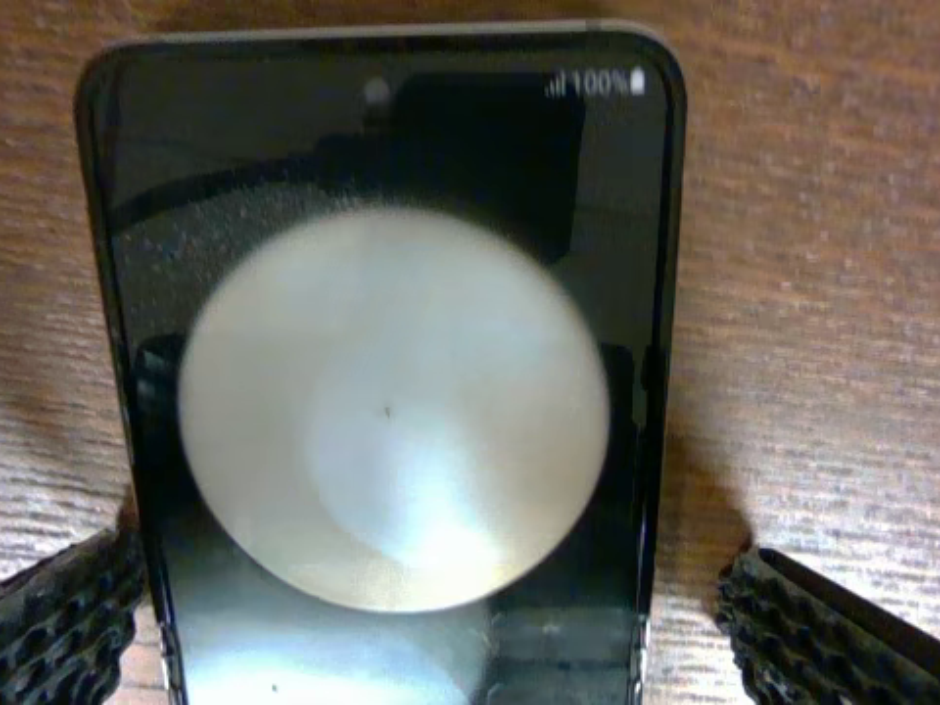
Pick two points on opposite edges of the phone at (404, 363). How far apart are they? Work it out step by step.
Actual size ~ 7.3 cm
Edge pixels: (114, 363), (668, 363)
Apparent size = 668 - 114 = 554 px
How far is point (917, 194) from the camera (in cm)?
8.3
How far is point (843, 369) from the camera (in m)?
0.09
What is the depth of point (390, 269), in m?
0.08
